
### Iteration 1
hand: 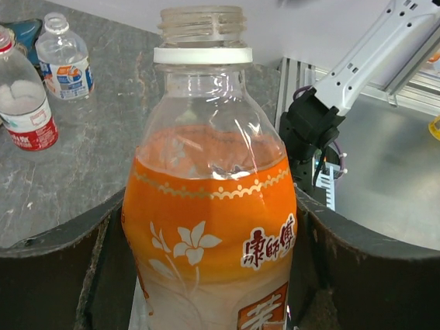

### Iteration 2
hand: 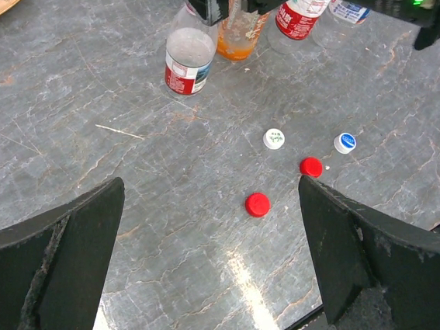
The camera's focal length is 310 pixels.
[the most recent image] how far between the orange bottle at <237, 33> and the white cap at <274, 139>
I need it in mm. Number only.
165
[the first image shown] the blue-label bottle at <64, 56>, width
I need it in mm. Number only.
69
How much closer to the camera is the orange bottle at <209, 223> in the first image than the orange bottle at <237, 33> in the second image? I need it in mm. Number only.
363
